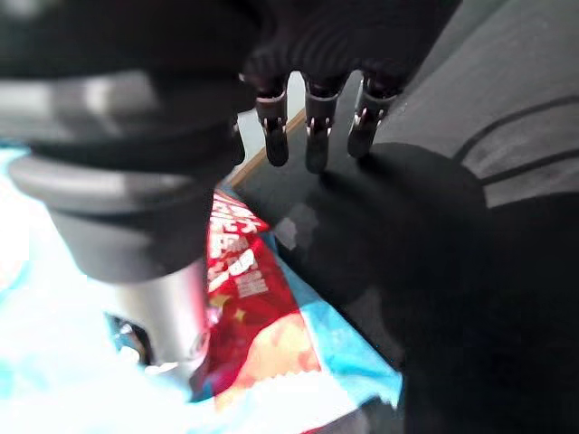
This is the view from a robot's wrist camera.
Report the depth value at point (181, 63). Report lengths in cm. 4.6 cm
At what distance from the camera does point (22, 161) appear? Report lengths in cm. 5.0 cm
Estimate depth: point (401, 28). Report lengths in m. 0.067 m
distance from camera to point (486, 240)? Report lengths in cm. 10.1 cm
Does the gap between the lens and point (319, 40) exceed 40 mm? yes
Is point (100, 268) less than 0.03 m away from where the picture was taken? no
